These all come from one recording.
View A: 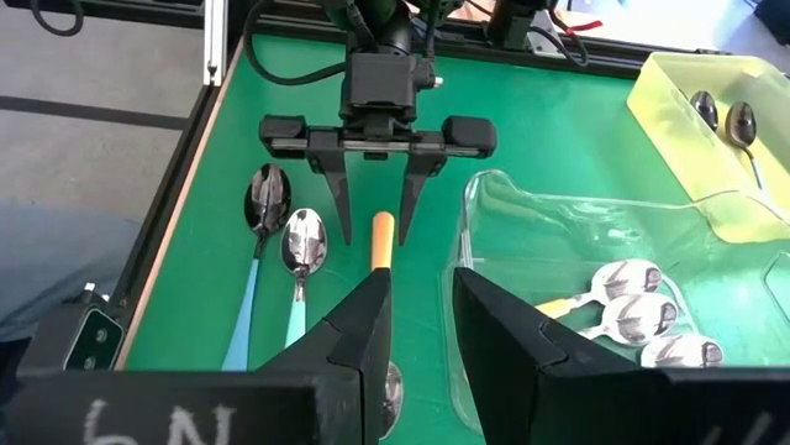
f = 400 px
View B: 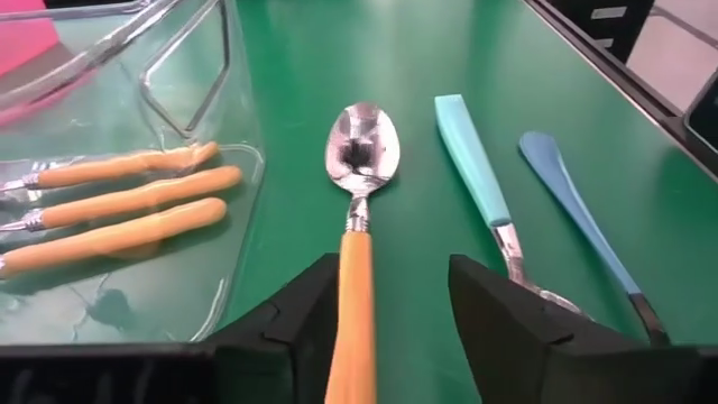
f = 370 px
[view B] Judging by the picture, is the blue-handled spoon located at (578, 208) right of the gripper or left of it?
right
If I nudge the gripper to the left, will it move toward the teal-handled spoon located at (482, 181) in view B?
No.
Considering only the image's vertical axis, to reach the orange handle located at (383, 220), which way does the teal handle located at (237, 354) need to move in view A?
up
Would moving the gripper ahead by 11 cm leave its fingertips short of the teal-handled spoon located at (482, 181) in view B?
No.
